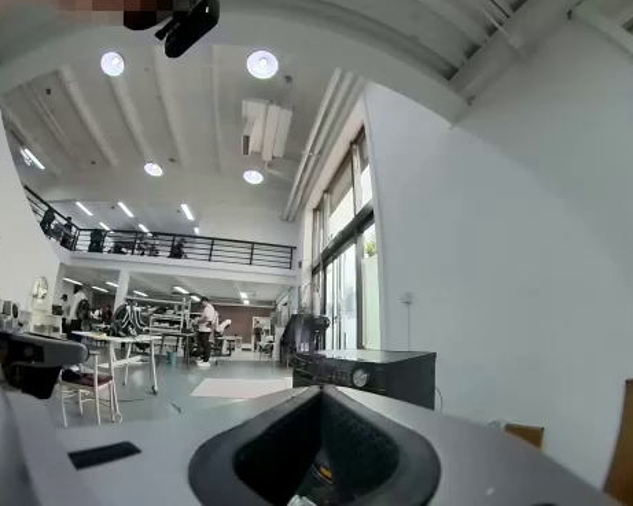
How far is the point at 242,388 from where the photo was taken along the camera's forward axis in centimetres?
272.5

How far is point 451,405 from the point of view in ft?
3.06

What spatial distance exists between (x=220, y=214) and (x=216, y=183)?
1218 millimetres

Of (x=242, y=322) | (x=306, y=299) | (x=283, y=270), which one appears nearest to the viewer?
(x=306, y=299)

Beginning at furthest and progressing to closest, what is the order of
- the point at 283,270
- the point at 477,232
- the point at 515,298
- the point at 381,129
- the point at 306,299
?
the point at 283,270 > the point at 306,299 > the point at 381,129 > the point at 477,232 > the point at 515,298

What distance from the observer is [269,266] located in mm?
6593

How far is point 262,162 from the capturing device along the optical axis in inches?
246.47

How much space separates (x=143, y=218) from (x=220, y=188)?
2.99 m

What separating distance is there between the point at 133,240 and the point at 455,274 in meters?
8.51

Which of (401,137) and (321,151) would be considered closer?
(401,137)

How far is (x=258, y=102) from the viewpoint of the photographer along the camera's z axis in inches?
155.65

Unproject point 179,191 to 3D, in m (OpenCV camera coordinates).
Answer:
(-4.751, -2.270, 6.540)

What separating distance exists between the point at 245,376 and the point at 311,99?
19.477 feet

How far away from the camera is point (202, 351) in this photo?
167.56 inches

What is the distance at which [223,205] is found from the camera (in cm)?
699.0

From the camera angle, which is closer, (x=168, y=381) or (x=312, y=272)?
(x=168, y=381)

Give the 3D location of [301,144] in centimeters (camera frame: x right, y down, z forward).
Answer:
(-39.8, -284.9, 525.6)

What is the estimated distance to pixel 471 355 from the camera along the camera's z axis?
92.3 centimetres

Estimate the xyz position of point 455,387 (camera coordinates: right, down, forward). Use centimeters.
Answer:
(85.4, 79.6, 95.5)

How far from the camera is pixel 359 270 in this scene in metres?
3.07

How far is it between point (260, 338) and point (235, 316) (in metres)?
1.49

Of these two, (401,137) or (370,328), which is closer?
(401,137)

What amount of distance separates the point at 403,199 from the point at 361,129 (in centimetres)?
280.0
